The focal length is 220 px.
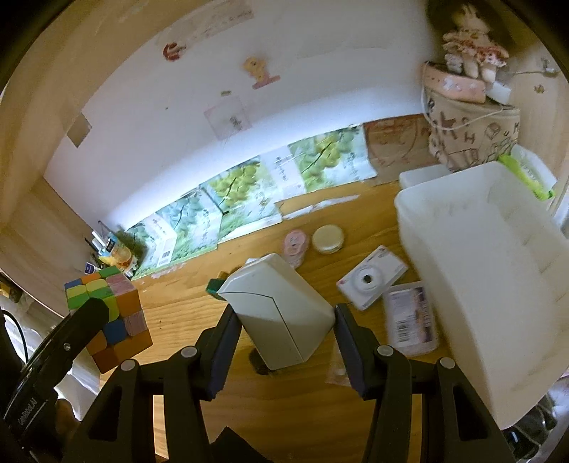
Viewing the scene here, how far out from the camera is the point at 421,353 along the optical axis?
20.7cm

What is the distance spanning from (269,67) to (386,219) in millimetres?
329

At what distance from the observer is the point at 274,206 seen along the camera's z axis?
458mm

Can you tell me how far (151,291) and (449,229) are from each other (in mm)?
601

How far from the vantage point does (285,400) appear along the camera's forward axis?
9.44 inches

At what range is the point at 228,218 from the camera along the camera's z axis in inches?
19.73

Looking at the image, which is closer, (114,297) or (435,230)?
(114,297)

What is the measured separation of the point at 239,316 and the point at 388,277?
8.82 inches

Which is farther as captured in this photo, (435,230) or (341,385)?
(341,385)

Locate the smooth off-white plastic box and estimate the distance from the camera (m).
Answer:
(280, 313), 0.102 m

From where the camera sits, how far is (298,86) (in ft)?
1.00

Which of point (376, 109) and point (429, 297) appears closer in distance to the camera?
point (429, 297)

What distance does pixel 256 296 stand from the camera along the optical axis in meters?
0.10

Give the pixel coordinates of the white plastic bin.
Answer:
[498,284]

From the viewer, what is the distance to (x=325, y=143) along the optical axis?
15.60 inches

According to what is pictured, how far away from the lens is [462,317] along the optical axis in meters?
0.16

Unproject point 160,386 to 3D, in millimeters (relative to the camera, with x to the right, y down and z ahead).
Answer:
(-48, 50, 60)

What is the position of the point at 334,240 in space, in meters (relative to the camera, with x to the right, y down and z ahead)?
(0.073, -0.017, 0.338)

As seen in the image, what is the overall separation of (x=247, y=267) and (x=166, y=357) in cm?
37.5

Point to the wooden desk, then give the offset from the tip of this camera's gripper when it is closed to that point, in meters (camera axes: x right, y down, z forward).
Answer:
[302,402], offset (0.017, 0.154, 0.102)
